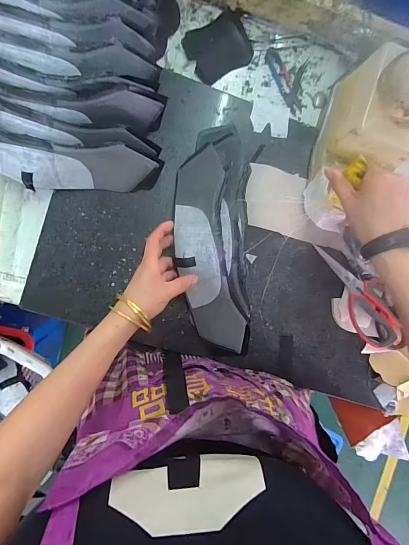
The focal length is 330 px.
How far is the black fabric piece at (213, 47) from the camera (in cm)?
51.0
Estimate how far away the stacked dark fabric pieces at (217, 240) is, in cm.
47.7
